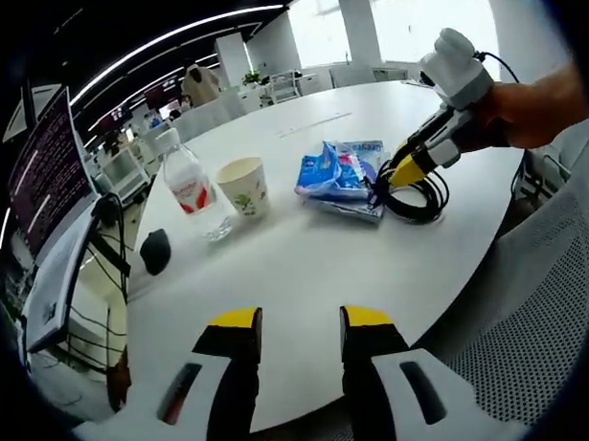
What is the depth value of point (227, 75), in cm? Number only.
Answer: 418.9
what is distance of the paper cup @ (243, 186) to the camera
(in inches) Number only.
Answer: 10.3
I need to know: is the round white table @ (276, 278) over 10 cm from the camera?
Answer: yes
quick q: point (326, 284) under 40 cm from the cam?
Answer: yes
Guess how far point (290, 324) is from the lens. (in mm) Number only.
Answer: 182
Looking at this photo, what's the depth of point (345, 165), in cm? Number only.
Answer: 33.6
